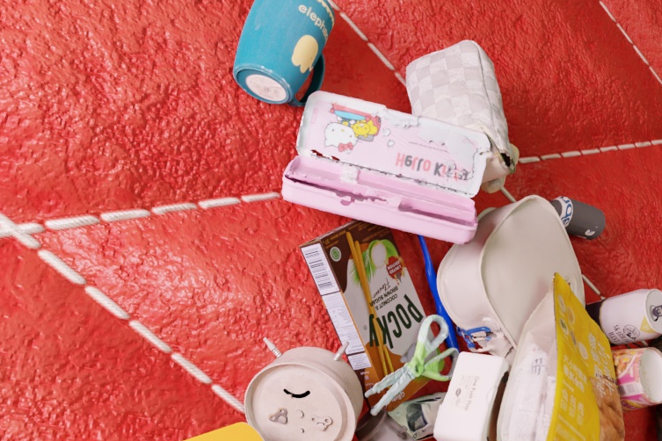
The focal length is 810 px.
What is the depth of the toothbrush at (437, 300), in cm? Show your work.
Edge pixels: (420, 235), (454, 347)
Real span across the view ≈ 13.5 cm
Apparent span = √((454 − 420)² + (347 − 235)²) = 117 px
Depth = focal length × real span ÷ apparent span = 810 × 13.5 ÷ 117 = 93.5 cm
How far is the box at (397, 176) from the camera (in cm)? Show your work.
Edge pixels: (296, 141), (480, 187)
Real span across the view ≈ 19.7 cm
Apparent span = √((480 − 296)² + (187 − 141)²) = 190 px
Depth = focal length × real span ÷ apparent span = 810 × 19.7 ÷ 190 = 84.0 cm
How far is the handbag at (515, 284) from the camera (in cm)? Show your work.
Edge pixels: (446, 312), (569, 236)
Real span across the view ≈ 17.1 cm
Apparent span = √((569 − 446)² + (312 − 236)²) = 145 px
Depth = focal length × real span ÷ apparent span = 810 × 17.1 ÷ 145 = 95.5 cm
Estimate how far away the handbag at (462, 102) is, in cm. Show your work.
Edge pixels: (447, 47), (488, 192)
Real span across the view ≈ 17.8 cm
Apparent span = √((488 − 447)² + (192 − 47)²) = 151 px
Depth = focal length × real span ÷ apparent span = 810 × 17.8 ÷ 151 = 95.5 cm
